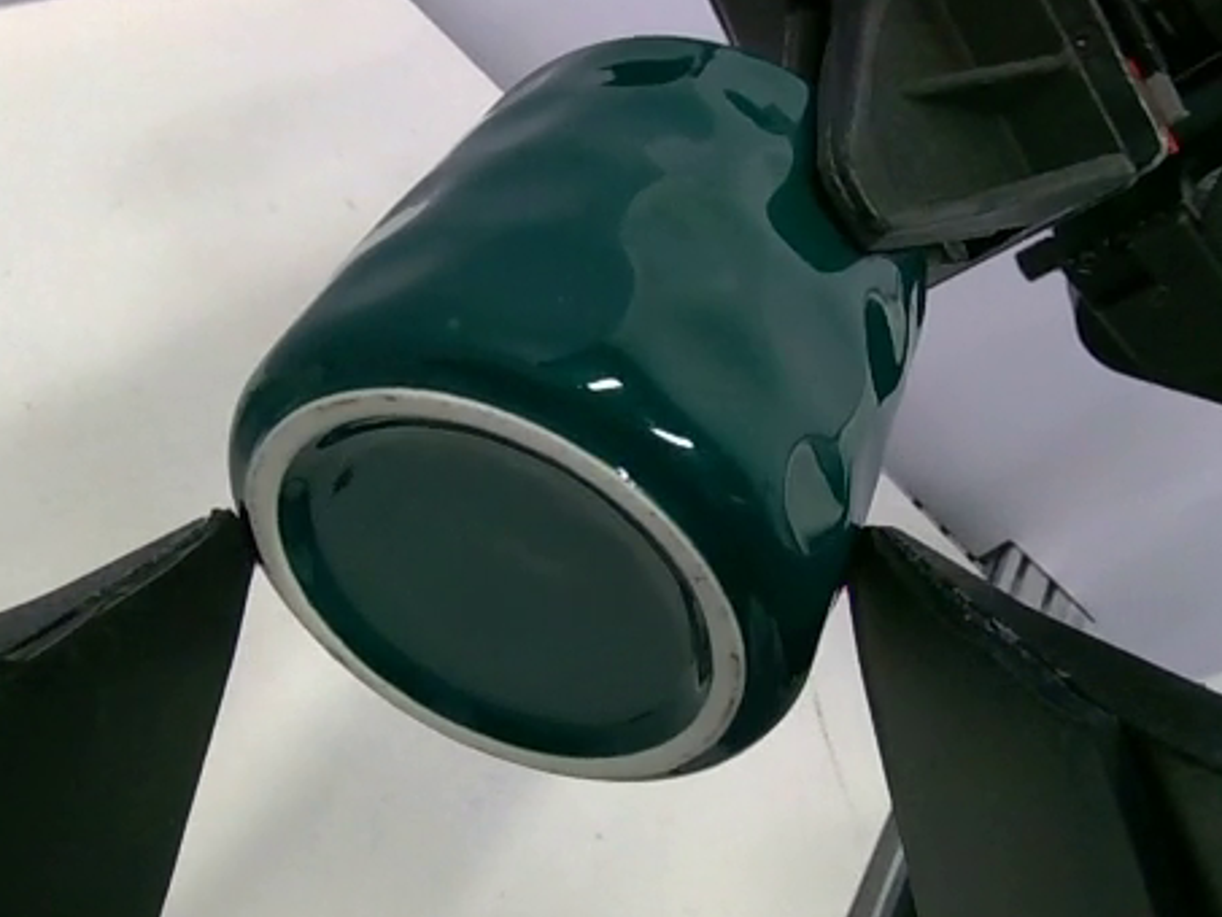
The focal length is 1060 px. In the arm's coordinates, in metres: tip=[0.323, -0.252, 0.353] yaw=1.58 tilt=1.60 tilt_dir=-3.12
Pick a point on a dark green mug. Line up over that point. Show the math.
Dark green mug: at (557, 451)
Spot straight below the gripper: (544, 544)
Error right in the image ≈ -0.015 m
Error up in the image ≈ -0.014 m, ignoring height (the point only appears above the landing spot because of the viewpoint)
Image right, in the arm's axes = (cos(yaw), sin(yaw)) = (cos(1.58), sin(1.58)) = (-0.009, 1.000)
Image up, in the arm's axes = (-sin(yaw), cos(yaw)) = (-1.000, -0.009)
Move = error right × image right + error up × image up = -0.015 × (-0.009, 1.000) + (-0.014) × (-1.000, -0.009) = (0.014, -0.015) m
New position = tip + move = (0.323, -0.252) + (0.014, -0.015) = (0.337, -0.267) m
Length of the move = √(0.014² + (-0.015)²) = 0.021 m
Already lined up (within 0.02 m)? 0.021 ≥ 0.02, so no
